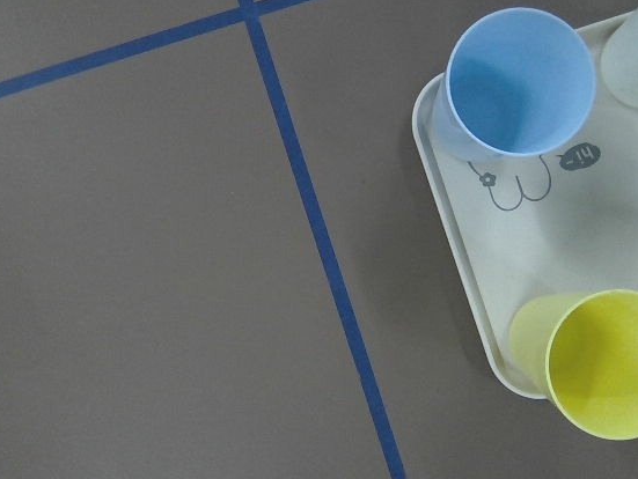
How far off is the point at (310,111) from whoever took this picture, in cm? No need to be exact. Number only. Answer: 36
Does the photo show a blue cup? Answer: Yes
